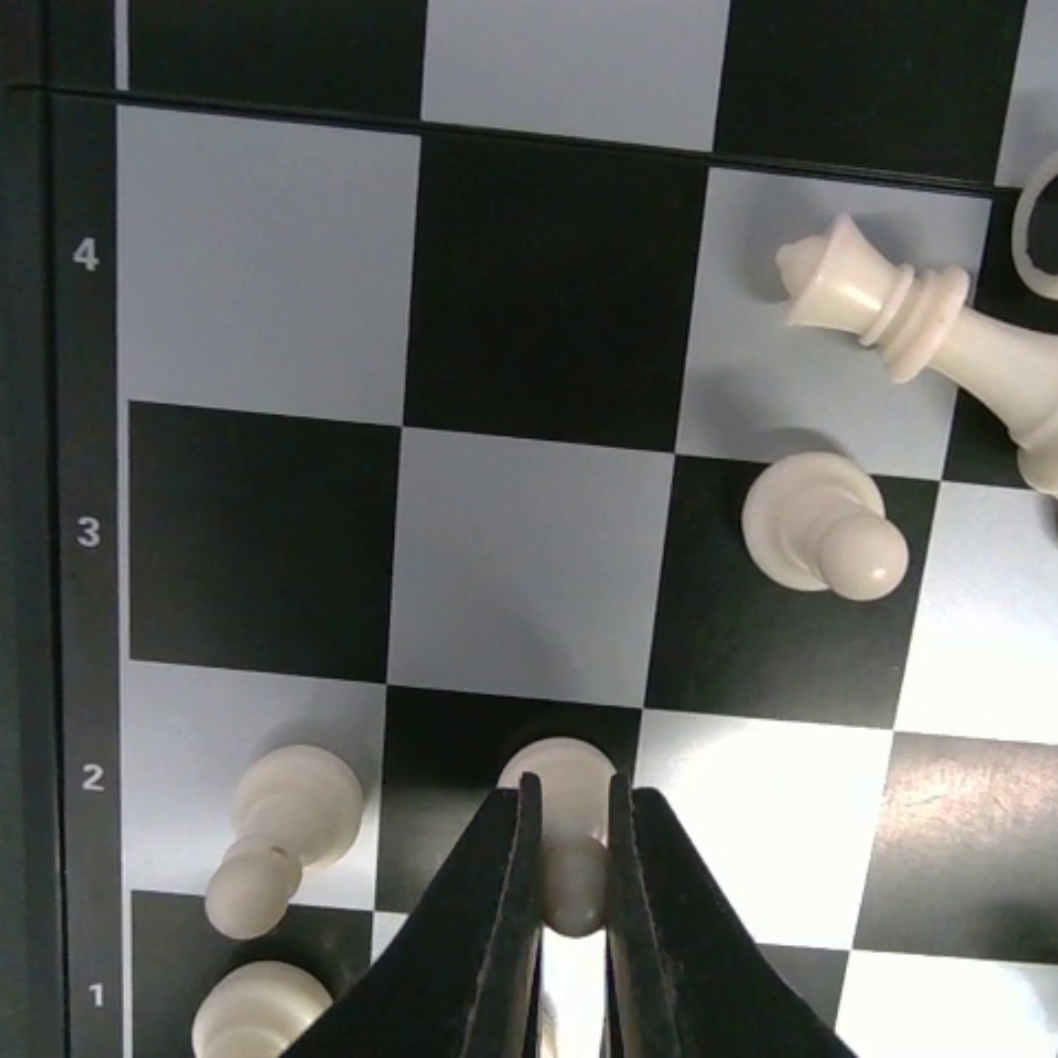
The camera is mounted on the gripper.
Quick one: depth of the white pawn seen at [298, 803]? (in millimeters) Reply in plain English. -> The range from the camera to the white pawn seen at [298, 803] is 99 mm.
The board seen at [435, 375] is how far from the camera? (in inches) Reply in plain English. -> The range from the camera to the board seen at [435, 375] is 3.8 in.
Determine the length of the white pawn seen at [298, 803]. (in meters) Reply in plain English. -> Taking its longest dimension, the white pawn seen at [298, 803] measures about 0.022 m.
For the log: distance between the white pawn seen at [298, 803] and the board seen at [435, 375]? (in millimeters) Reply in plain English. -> A straight line from the white pawn seen at [298, 803] to the board seen at [435, 375] would be 51 mm long.
